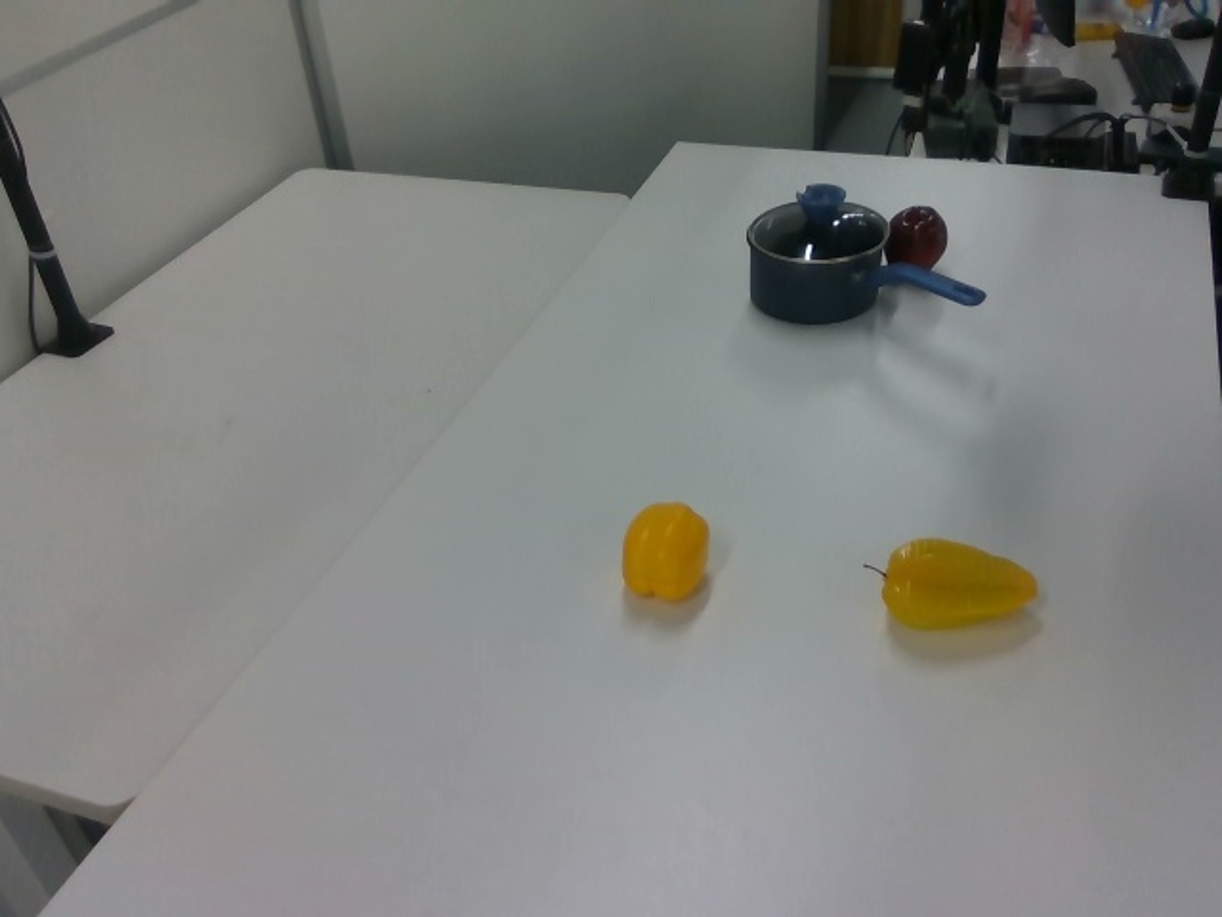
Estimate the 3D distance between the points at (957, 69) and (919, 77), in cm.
12.2
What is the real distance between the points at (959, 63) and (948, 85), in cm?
2.4
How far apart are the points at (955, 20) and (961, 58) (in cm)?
8.1
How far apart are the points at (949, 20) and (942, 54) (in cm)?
3.0
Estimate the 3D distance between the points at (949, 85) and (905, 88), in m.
0.12
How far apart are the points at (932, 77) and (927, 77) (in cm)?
0.6
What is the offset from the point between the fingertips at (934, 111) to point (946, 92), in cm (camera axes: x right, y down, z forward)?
1.9, -2.7, 2.8
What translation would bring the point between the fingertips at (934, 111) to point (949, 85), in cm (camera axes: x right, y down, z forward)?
2.1, -3.2, 2.2
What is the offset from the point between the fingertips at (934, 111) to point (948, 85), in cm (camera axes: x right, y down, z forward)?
1.9, -3.3, 2.3
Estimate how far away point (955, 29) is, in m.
1.02
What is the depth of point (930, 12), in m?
1.01
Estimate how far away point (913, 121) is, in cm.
105.6
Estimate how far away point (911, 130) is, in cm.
106.9
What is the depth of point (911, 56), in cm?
100.7
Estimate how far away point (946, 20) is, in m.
1.02
